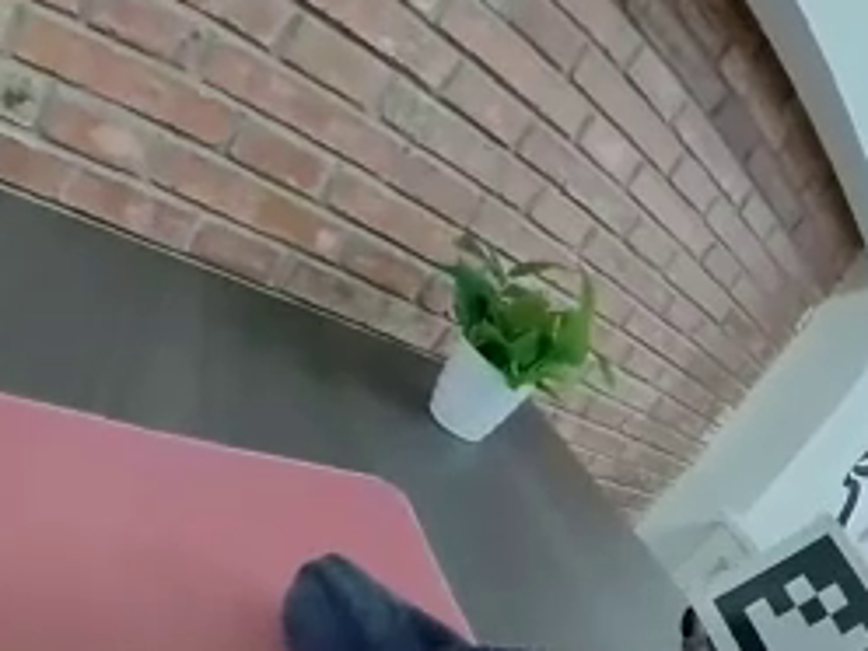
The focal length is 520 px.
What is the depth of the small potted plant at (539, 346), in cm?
56.1
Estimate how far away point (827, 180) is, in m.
0.911
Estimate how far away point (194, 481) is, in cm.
30.4
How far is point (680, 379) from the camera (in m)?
1.075
